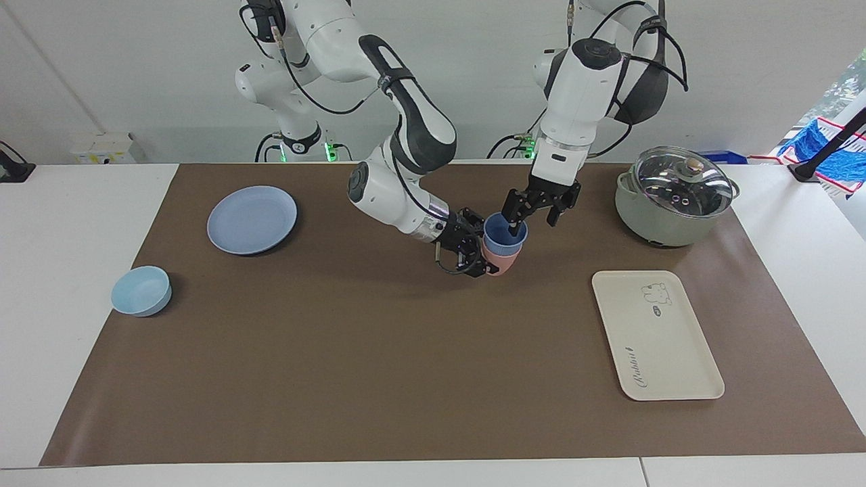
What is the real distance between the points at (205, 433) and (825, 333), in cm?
136.3
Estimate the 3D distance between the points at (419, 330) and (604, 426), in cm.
42.0
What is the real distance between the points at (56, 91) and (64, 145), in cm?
30.5
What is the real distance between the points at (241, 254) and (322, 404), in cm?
44.3
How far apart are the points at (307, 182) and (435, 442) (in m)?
0.770
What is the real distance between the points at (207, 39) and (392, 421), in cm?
152.9
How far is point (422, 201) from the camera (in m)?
0.731
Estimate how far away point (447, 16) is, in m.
1.515
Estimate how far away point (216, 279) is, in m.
0.998
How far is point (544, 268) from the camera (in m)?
1.038
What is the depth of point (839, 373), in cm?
90.0
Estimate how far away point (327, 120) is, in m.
1.858
